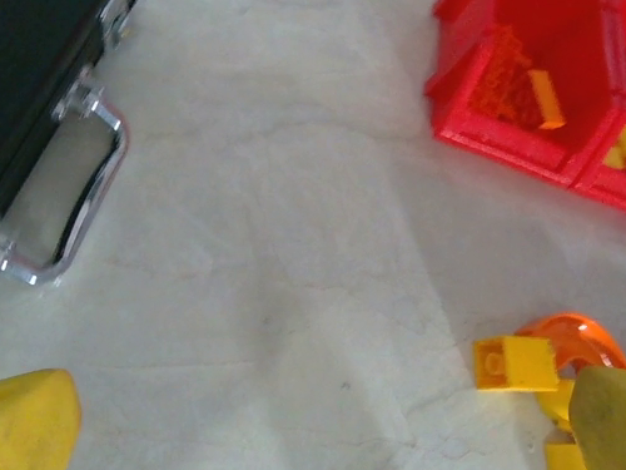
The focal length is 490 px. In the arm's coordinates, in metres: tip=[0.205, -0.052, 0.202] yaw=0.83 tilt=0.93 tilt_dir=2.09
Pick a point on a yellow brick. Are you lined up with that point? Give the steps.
Yellow brick: pixel (511, 364)
Going straight down, the gripper lands at: (184, 414)
Offset right in the image ≈ 0.188 m
Offset up in the image ≈ 0.027 m
Image right, in the arm's axes = (cos(yaw), sin(yaw)) = (cos(0.83), sin(0.83)) = (0.675, 0.738)
Image up, in the arm's axes = (-sin(yaw), cos(yaw)) = (-0.738, 0.675)
Move = offset right * image right + offset up * image up = 0.188 * (0.675, 0.738) + 0.027 * (-0.738, 0.675) = (0.107, 0.157) m
New position = tip + move = (0.205, -0.052) + (0.107, 0.157) = (0.312, 0.105) m
Length of the move = sqrt(0.107^2 + 0.157^2) = 0.190 m
Lined up (within 0.02 m)? 0.190 >= 0.02, so no
